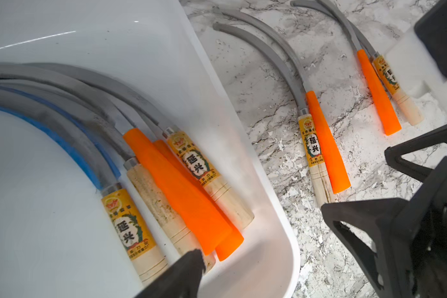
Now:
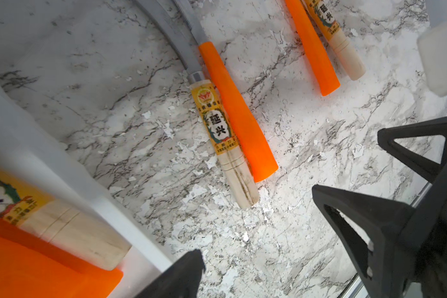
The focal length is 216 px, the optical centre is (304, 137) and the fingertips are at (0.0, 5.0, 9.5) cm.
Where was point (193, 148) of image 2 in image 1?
[293, 160]
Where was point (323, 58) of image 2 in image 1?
[387, 107]
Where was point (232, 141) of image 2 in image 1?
[321, 157]
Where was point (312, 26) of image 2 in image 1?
[381, 84]
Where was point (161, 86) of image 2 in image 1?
[281, 116]
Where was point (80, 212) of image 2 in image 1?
[231, 186]
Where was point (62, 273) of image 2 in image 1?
[220, 221]
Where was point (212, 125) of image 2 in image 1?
[310, 144]
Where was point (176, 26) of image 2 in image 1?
[294, 80]
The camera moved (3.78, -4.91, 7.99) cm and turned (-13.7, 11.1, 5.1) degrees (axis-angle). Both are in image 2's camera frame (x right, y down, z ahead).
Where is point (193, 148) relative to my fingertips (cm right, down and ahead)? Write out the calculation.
Same point in image 1: (293, 160)
Lens distortion: small
Corrected for the turn = (293, 160) rotated by (13.7, -11.1, -5.1) degrees = (250, 111)
Disparity in x = 250 − 193 = 57 px
Pixels from centre = 250 − 304 = -54 px
Depth = (focal length × move right − pixels from centre × move ahead) ÷ disparity = (216 × 3.78 − (-54) × 7.99) ÷ 57 = (816.48 − (-431.46)) ÷ 57 = 1247.94 ÷ 57 = 21.9 cm
Right of the camera = (x − centre x) × depth ÷ focal length = (193 − 304) × 21.9 ÷ 216 = -11.3 cm
Down from the camera = (y − centre y) × depth ÷ focal length = (148 − 137) × 21.9 ÷ 216 = 1.1 cm
Offset = (right, down, depth) − fingertips = (-11.3, 1.1, 21.9) − (0.0, 5.0, 9.5) = (-11.3, -3.9, 12.4) cm
Between the fingers? no
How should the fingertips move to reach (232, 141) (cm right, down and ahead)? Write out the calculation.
Same point in image 1: (321, 157)
Lens distortion: small
Corrected for the turn = (321, 157) rotated by (13.7, -11.1, -5.1) degrees = (278, 105)
Disparity in x = 278 − 232 = 46 px
Pixels from centre = 278 − 304 = -26 px
Depth = (focal length × move right − pixels from centre × move ahead) ÷ disparity = (216 × 3.78 − (-26) × 7.99) ÷ 46 = (816.48 − (-207.74)) ÷ 46 = 1024.22 ÷ 46 = 22.3 cm
Right of the camera = (x − centre x) × depth ÷ focal length = (232 − 304) × 22.3 ÷ 216 = -7.4 cm
Down from the camera = (y − centre y) × depth ÷ focal length = (141 − 137) × 22.3 ÷ 216 = 0.4 cm
Offset = (right, down, depth) − fingertips = (-7.4, 0.4, 22.3) − (0.0, 5.0, 9.5) = (-7.4, -4.6, 12.8) cm
Between the fingers? no
